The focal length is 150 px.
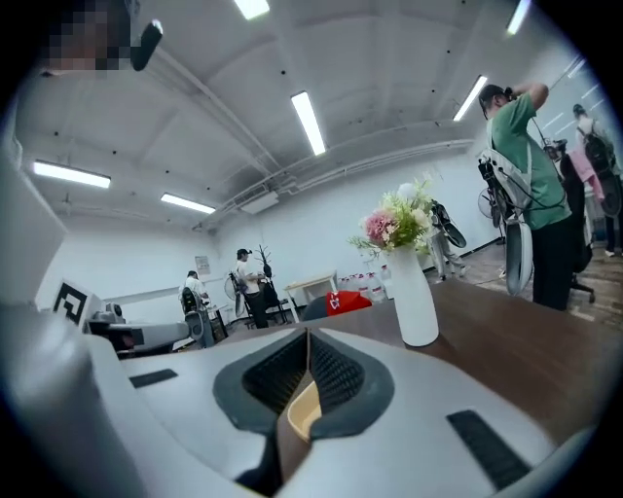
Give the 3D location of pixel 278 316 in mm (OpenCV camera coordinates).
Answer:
(-759, 1453, 3300)

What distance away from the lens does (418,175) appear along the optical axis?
2831 millimetres

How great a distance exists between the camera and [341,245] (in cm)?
328.9

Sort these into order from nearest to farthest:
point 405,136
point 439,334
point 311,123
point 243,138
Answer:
point 439,334 → point 311,123 → point 243,138 → point 405,136

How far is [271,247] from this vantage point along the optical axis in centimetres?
376.4

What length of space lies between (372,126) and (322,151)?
190.4cm

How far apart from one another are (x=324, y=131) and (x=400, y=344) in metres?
3.747

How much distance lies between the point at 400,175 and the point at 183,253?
572.7cm

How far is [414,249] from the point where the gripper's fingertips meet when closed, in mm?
287

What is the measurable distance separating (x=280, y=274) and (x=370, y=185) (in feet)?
10.142

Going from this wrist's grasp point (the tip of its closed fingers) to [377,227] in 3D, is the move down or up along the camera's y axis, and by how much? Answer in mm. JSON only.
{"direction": "up", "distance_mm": 104}

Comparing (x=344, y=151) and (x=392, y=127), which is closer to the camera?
(x=392, y=127)

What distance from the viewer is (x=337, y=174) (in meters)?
2.952

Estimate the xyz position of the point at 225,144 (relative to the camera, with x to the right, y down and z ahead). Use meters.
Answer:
(-1.512, -1.962, 2.023)

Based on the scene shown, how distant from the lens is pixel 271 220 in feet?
12.421

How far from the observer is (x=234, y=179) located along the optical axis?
2.961 meters

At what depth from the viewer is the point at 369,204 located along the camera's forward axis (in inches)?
123.61

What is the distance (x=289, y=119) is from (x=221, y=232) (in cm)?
367.3

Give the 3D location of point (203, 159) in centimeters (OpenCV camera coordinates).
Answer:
(-198.7, -179.2, 209.1)

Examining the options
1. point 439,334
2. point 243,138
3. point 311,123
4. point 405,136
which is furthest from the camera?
point 405,136

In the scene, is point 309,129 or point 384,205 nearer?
point 384,205

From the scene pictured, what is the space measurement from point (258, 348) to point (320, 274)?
10.154 feet

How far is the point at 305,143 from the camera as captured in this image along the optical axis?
2.779 metres

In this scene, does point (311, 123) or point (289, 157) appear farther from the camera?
point (289, 157)

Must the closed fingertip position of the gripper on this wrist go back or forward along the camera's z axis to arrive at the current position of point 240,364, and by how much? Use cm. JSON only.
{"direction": "back", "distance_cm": 5.1}

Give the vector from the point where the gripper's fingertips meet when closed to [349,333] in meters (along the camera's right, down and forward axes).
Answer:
(0.136, 0.204, 0.339)

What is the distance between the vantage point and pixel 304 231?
354.1 cm
